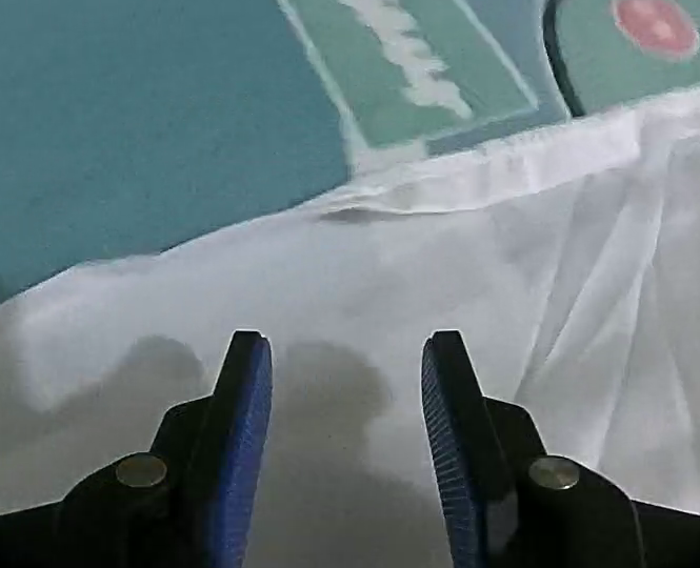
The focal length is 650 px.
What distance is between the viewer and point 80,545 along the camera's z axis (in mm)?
69

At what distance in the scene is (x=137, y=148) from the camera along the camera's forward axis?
182 mm

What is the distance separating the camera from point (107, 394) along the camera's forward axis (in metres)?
0.150

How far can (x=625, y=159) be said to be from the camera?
18.5 centimetres

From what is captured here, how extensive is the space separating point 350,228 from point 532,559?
0.111 m

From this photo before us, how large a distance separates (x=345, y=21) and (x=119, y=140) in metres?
0.085

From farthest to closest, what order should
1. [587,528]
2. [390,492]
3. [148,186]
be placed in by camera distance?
[148,186] > [390,492] > [587,528]

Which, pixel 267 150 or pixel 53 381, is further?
pixel 267 150

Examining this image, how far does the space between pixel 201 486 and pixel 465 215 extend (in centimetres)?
11.7

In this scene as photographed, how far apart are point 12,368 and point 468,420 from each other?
0.116 meters

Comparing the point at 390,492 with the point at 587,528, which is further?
the point at 390,492

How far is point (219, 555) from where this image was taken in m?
0.076

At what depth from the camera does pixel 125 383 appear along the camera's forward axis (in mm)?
152

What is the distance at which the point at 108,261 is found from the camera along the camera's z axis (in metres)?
0.165

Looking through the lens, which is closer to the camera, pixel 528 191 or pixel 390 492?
pixel 390 492

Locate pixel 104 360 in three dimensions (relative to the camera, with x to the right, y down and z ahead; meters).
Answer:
(-0.060, 0.020, 0.154)

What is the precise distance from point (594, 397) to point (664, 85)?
0.117 metres

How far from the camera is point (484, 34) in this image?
206mm

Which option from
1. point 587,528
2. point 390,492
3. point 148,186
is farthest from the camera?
point 148,186

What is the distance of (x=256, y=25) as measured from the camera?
203 mm

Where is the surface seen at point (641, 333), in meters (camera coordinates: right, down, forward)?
(0.079, 0.016, 0.165)

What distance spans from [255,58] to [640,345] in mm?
145

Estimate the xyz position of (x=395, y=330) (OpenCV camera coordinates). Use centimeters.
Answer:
(1.1, 1.2, 16.2)
